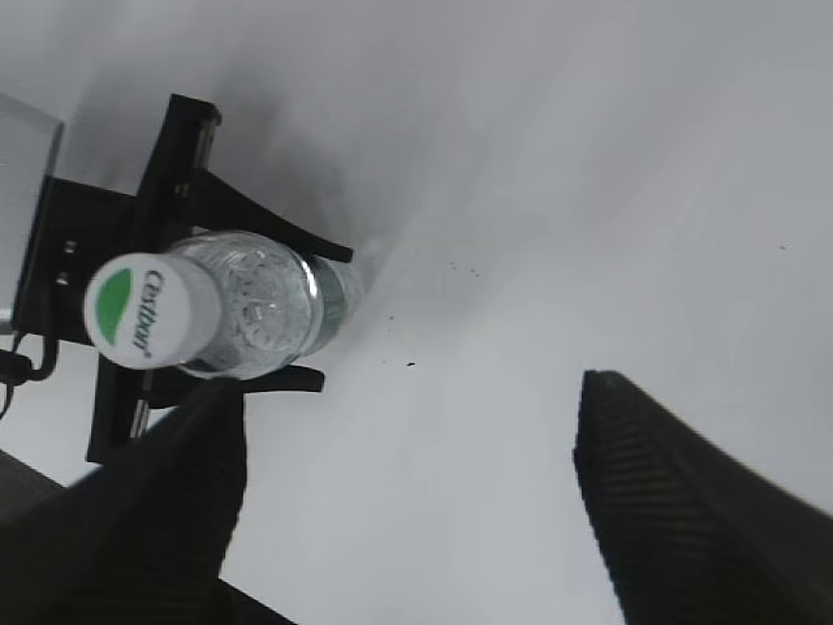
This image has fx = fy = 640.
Relative to where the hand is now, is the cap left or right?
Answer:
left
Along the gripper's forward direction, how far do the fingertips have left to the cap in cm?
Answer:
5.3
